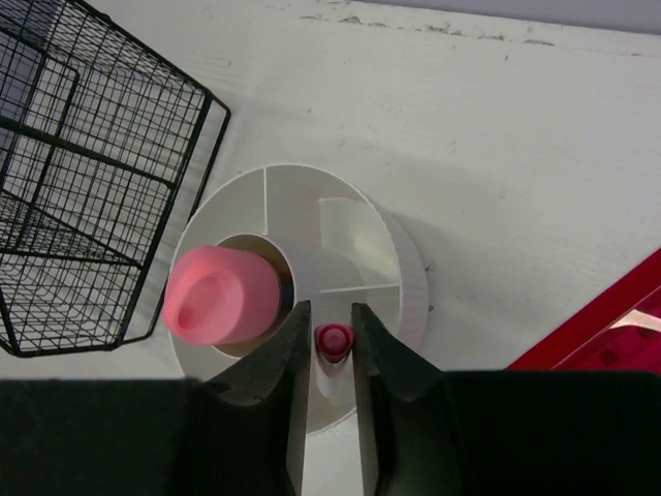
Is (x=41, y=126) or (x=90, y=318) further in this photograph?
(x=41, y=126)

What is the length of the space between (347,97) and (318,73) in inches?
1.46

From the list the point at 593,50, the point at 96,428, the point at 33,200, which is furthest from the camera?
the point at 33,200

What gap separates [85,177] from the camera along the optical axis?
0.435m

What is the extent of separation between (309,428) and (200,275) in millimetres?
100

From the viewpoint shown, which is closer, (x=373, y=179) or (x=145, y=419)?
(x=145, y=419)

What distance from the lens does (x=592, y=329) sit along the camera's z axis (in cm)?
23.0

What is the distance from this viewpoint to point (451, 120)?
28.6 cm

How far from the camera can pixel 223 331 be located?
16.0cm

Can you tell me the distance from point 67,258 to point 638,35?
398 mm

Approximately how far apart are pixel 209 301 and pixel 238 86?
0.903 feet

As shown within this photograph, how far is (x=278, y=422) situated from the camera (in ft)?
0.171

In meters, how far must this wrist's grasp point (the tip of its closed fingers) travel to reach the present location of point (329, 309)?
0.056

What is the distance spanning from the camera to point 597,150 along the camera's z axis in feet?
0.809

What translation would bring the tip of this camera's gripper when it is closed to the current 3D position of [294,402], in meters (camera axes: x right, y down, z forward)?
(-0.005, 0.004, -0.076)

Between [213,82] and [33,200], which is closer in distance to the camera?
[213,82]

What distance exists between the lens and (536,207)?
0.843ft

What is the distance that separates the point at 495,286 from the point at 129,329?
0.328 meters

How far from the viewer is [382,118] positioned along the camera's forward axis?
1.009 ft

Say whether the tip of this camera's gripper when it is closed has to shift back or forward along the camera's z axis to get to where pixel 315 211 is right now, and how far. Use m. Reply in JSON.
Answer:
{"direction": "forward", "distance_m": 0.129}

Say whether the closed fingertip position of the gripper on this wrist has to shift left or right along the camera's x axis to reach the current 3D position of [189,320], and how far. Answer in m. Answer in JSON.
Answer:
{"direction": "left", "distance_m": 0.055}

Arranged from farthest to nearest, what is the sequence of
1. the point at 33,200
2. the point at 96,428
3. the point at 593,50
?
the point at 33,200
the point at 593,50
the point at 96,428

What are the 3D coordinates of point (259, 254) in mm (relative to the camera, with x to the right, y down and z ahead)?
(-36, 2, 194)

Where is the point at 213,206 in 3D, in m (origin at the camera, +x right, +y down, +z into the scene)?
(-0.074, -0.027, 0.247)

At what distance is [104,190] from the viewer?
0.419 m

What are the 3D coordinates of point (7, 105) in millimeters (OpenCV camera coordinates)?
(-425, -188, 521)

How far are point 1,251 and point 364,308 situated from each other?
23.7 centimetres
